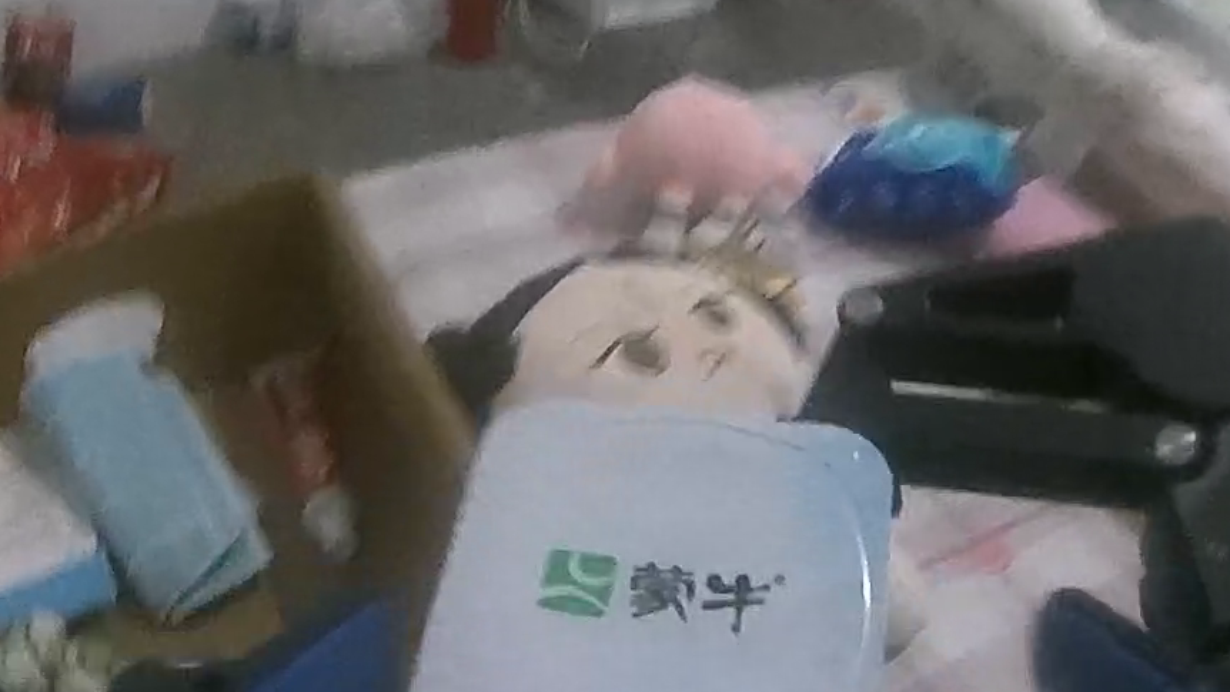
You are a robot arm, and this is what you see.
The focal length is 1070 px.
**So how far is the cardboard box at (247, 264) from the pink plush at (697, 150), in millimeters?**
276 millimeters

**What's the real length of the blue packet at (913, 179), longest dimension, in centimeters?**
14.0 centimeters

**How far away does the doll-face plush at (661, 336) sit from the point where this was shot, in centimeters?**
44.4 centimeters

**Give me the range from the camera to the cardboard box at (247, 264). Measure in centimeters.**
52.2 centimeters

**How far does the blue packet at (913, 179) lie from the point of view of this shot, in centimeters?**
64.7 centimeters

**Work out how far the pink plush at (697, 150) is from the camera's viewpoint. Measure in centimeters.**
64.7 centimeters

